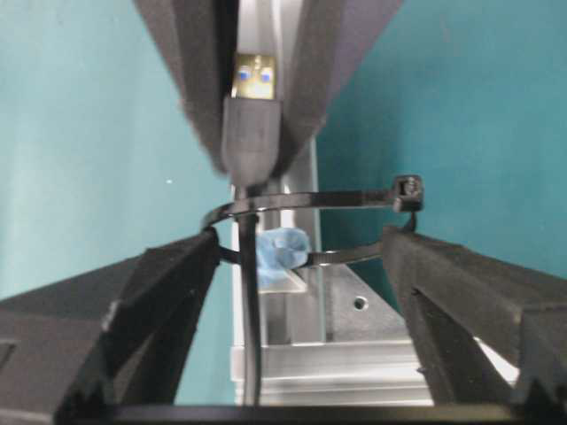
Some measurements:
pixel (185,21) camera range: 111 mm
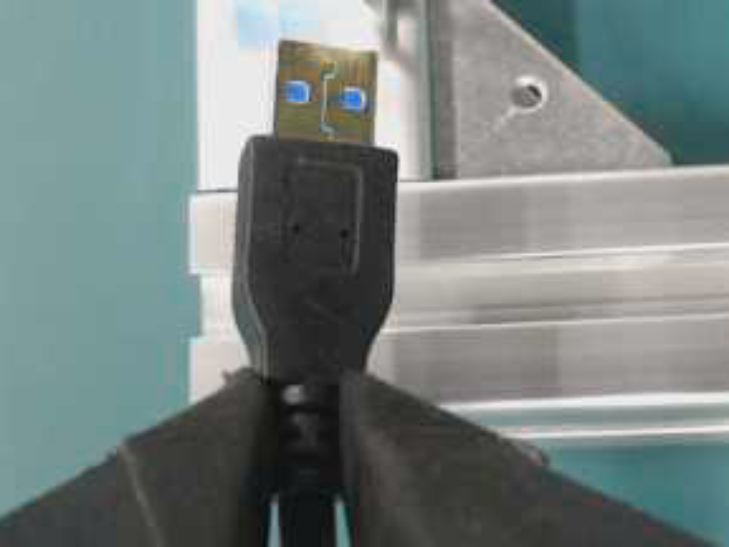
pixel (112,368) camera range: 228 mm
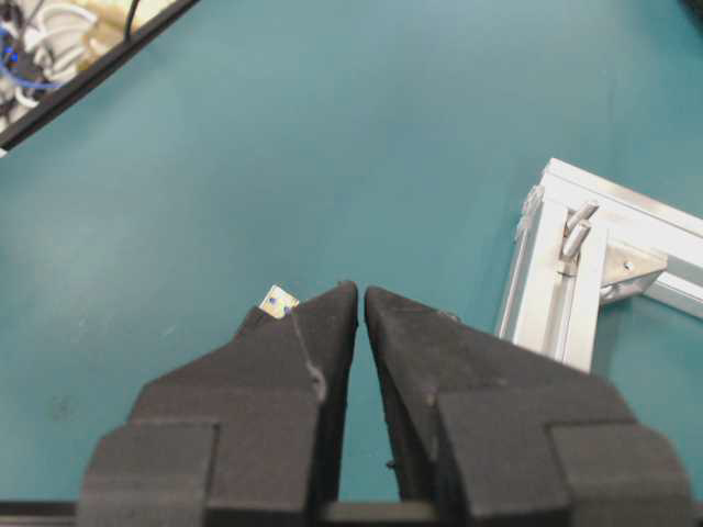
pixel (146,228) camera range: 270 mm
